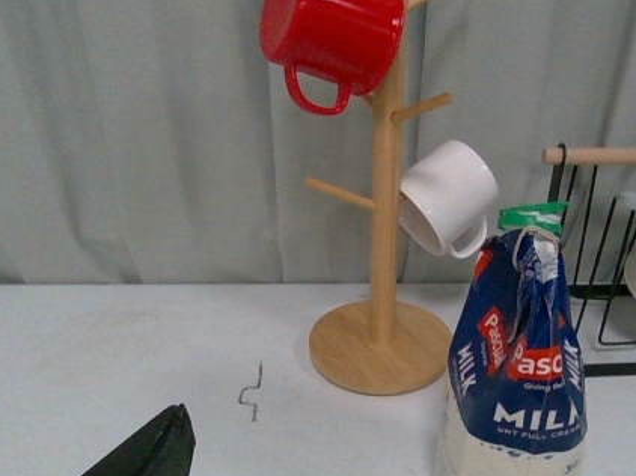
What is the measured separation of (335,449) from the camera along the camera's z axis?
418 millimetres

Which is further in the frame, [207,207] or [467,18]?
[207,207]

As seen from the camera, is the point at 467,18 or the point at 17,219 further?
the point at 17,219

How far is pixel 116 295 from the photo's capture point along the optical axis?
609mm

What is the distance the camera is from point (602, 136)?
1.700 feet

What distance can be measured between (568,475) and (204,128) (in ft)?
1.266

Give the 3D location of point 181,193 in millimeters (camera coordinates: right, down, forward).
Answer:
(-120, -39, 554)

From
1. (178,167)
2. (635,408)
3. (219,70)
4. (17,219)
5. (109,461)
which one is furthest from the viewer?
(17,219)

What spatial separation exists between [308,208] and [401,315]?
12.8 cm

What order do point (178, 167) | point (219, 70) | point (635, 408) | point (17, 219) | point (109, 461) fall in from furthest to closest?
point (17, 219) → point (178, 167) → point (219, 70) → point (635, 408) → point (109, 461)

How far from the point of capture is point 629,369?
1.560 feet

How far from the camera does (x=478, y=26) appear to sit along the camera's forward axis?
0.460 meters

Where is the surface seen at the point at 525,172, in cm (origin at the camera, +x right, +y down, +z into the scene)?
(18.6, -5.9, 53.2)

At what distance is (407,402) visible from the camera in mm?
457

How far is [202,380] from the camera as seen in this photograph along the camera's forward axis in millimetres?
493

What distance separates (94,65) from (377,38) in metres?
0.246

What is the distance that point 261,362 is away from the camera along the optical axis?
509mm

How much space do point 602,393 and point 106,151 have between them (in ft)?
1.500

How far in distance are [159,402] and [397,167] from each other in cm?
25.7

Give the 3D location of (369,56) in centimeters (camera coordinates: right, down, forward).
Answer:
(3.2, -10.8, 36.7)

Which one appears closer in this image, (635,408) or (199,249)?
(635,408)

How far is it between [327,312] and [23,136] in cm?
30.2

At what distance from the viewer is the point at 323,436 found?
0.431 meters
